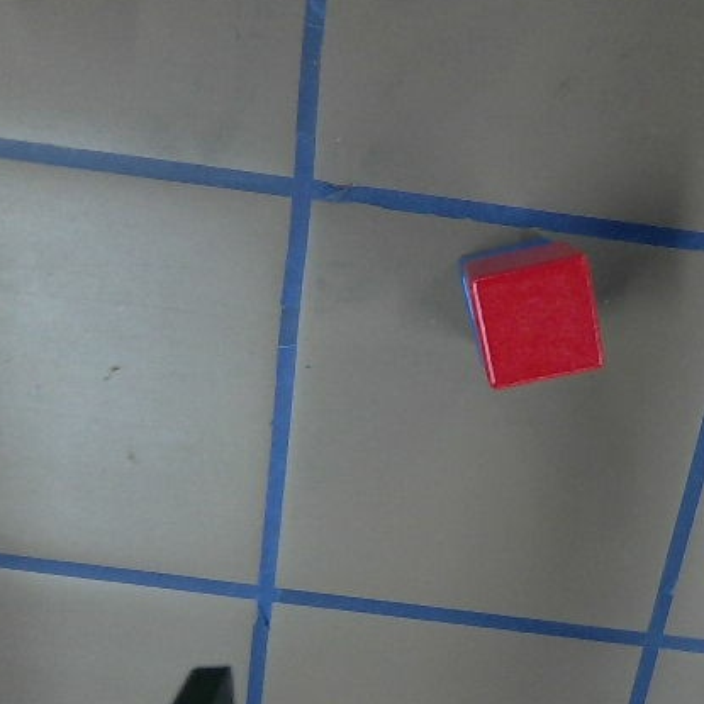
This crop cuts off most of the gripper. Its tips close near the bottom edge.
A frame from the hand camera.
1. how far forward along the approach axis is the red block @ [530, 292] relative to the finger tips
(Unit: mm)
175mm
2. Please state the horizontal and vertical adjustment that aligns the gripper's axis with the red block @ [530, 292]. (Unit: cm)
right by 3.7cm, then up by 8.1cm
